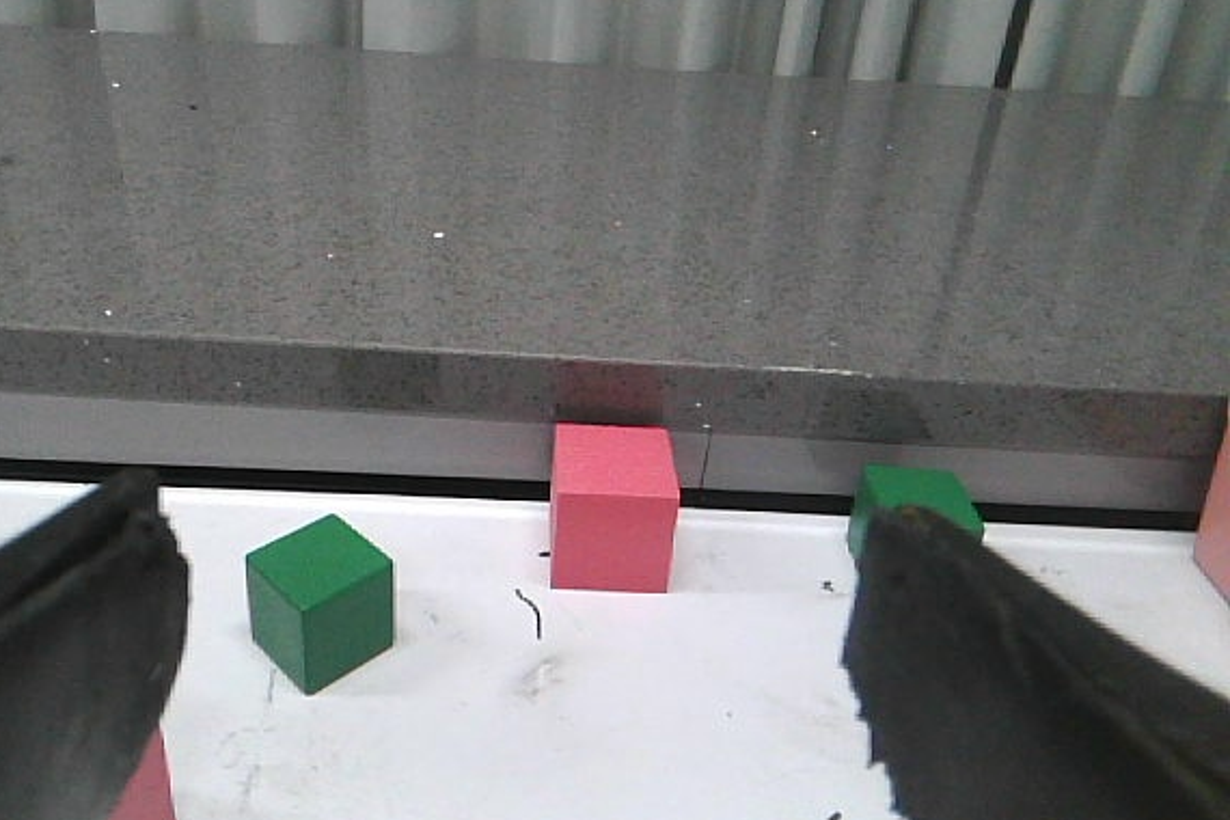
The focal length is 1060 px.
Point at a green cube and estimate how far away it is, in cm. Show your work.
Location: (318, 598)
Opposite edges: (256, 638), (392, 559)
Apparent size = sqrt((392 - 256)^2 + (638 - 559)^2) = 157 px
Actual size: about 7.2 cm
Distance from the camera = focal length * actual size / apparent size = 1060 * 7.2 / 157 = 48.6 cm
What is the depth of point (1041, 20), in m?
1.11
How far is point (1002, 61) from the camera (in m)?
1.14
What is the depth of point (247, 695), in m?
0.46
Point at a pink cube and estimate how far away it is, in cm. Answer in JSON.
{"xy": [611, 503], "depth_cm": 50.7}
